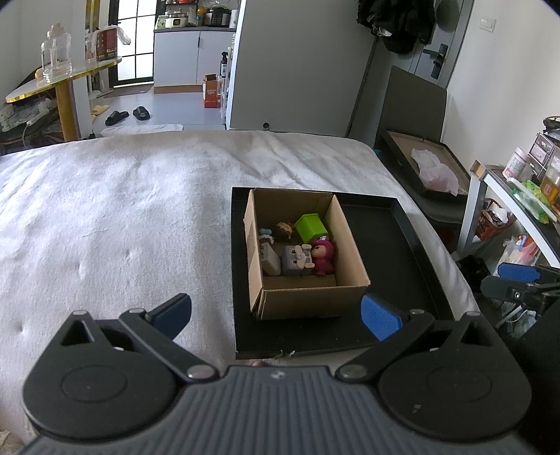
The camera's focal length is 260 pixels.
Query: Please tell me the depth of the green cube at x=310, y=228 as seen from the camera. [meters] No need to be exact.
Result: 0.46 m
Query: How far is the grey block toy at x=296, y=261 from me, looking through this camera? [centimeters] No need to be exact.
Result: 42 cm
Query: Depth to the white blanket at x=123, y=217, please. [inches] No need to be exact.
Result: 19 in
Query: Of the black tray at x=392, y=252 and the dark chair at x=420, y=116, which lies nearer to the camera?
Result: the black tray
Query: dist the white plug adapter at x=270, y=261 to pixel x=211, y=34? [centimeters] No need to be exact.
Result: 272 cm
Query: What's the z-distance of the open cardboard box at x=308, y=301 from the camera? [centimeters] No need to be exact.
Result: 34 cm
